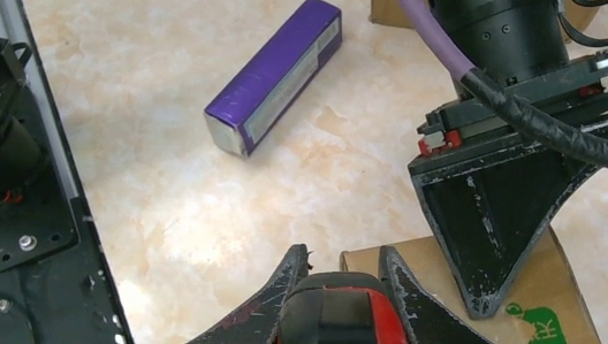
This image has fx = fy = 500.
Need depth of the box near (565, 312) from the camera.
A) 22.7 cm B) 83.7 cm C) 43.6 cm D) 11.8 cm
A
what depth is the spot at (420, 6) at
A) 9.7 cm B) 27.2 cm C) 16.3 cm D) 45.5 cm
C
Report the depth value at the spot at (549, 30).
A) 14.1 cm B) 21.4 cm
B
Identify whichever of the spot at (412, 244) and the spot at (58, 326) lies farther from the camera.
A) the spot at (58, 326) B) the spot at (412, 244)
A
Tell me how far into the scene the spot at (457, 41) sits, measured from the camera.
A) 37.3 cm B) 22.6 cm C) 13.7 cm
B
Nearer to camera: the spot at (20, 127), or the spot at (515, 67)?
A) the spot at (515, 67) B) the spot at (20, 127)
A
